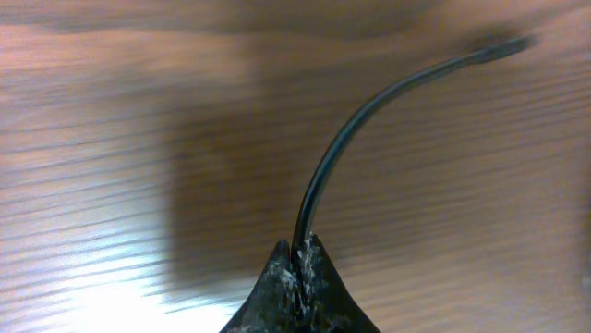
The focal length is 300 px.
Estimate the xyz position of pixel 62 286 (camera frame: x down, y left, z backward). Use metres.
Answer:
(0.039, 0.075, -0.097)

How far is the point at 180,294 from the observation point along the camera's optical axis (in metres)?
0.104

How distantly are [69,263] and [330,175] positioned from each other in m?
0.092

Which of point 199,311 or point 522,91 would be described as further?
point 522,91

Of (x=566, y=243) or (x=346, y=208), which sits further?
(x=566, y=243)

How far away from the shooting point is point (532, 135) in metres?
0.131

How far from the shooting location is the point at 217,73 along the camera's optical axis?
0.103 meters

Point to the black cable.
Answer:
[318, 176]

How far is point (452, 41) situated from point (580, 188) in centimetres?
9.3

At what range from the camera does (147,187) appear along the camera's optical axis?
0.328 ft

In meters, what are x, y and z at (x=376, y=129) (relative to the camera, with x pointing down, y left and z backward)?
(-0.014, -0.032, -0.115)

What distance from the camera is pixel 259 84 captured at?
0.106m

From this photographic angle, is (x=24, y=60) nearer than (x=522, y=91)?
Yes

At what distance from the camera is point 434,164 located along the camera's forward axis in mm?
121

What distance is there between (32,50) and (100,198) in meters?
0.049

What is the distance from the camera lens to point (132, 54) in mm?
97

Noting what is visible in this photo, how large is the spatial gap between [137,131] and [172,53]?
0.029m

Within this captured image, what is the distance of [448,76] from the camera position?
0.120 m
